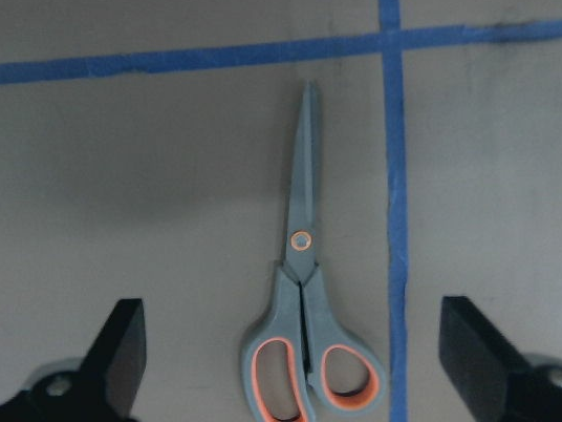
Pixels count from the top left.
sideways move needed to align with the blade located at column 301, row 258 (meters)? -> Right: 0.013 m.
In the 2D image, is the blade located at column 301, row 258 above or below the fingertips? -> Above.
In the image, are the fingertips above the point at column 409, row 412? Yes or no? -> Yes.
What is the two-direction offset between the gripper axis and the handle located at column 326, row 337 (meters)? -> Right: 0.028 m and down: 0.041 m.
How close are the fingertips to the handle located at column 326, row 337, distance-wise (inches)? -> About 4.2 in.
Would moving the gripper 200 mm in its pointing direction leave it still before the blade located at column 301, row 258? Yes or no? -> No.
